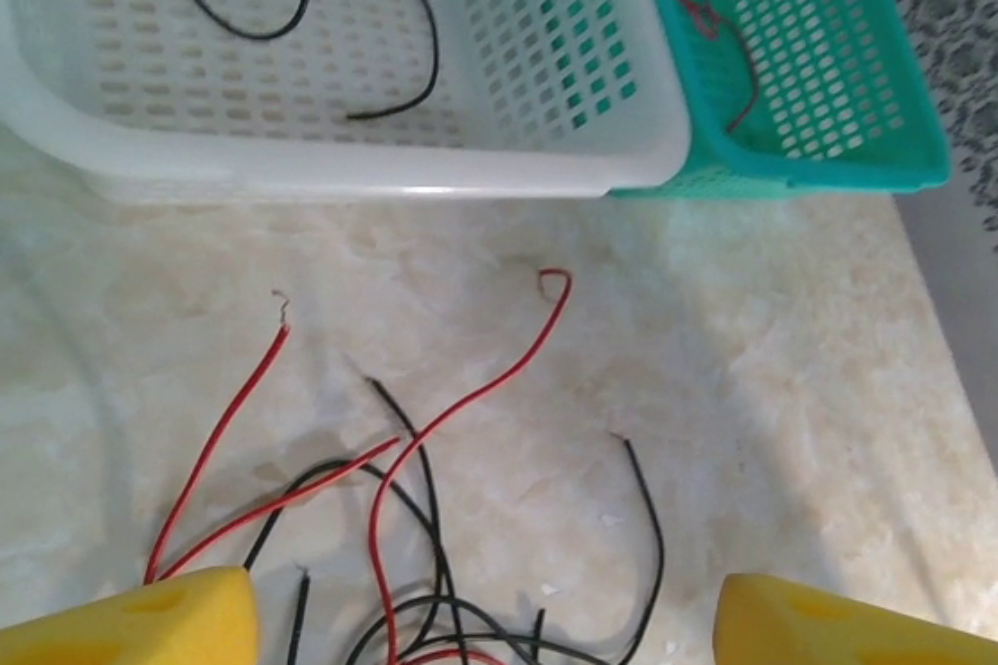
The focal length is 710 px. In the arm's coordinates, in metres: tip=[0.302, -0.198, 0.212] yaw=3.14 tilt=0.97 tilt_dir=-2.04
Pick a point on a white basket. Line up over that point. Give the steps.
White basket: at (80, 42)
Where the gripper would land: (174, 616)
Gap right in the picture ≈ -0.071 m
Gap up in the picture ≈ 0.208 m
Picture right, in the arm's axes = (cos(yaw), sin(yaw)) = (cos(3.14), sin(3.14)) = (-1.000, 0.002)
Picture up, in the arm's axes = (-sin(yaw), cos(yaw)) = (-0.002, -1.000)
Move = gap right · picture right + gap up · picture up = -0.071 · (-1.000, 0.002) + 0.208 · (-0.002, -1.000) = (0.071, -0.208) m
Goal = tip + move = (0.302, -0.198) + (0.071, -0.208) = (0.373, -0.406) m
Distance to move = √(0.071² + (-0.208)²) = 0.220 m
Lined up before the move (within 0.02 m)? 0.220 ≥ 0.02, so no
